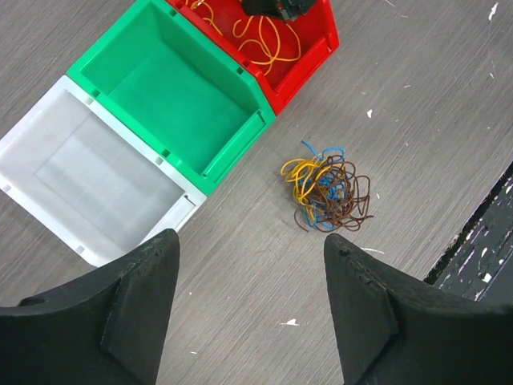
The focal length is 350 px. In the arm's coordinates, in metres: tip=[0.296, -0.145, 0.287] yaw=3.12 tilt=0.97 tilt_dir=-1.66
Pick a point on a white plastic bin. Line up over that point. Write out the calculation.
White plastic bin: pixel (74, 168)
Where the gripper would land: (232, 230)
Gap right in the image ~ -0.185 m
Gap up in the image ~ 0.072 m
Image right, in the arm's axes = (cos(yaw), sin(yaw)) = (cos(3.12), sin(3.12)) = (-1.000, 0.022)
Image up, in the arm's axes = (-sin(yaw), cos(yaw)) = (-0.022, -1.000)
Move = gap right * image right + gap up * image up = -0.185 * (-1.000, 0.022) + 0.072 * (-0.022, -1.000) = (0.183, -0.076) m
Goal = tip + move = (0.296, -0.145) + (0.183, -0.076) = (0.479, -0.221) m
Length of the move = sqrt(0.183**2 + (-0.076)**2) = 0.198 m
Lined up before moving (within 0.02 m)? 0.198 >= 0.02, so no
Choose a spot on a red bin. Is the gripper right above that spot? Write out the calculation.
Red bin: pixel (219, 18)
Where the gripper would land: (232, 230)
Gap right in the image ~ -0.020 m
Gap up in the image ~ 0.261 m
Image right, in the arm's axes = (cos(yaw), sin(yaw)) = (cos(3.12), sin(3.12)) = (-1.000, 0.022)
Image up, in the arm's axes = (-sin(yaw), cos(yaw)) = (-0.022, -1.000)
Move = gap right * image right + gap up * image up = -0.020 * (-1.000, 0.022) + 0.261 * (-0.022, -1.000) = (0.014, -0.261) m
Goal = tip + move = (0.296, -0.145) + (0.014, -0.261) = (0.310, -0.406) m
Length of the move = sqrt(0.014**2 + (-0.261)**2) = 0.261 m
Lined up (within 0.02 m)? 0.261 >= 0.02, so no
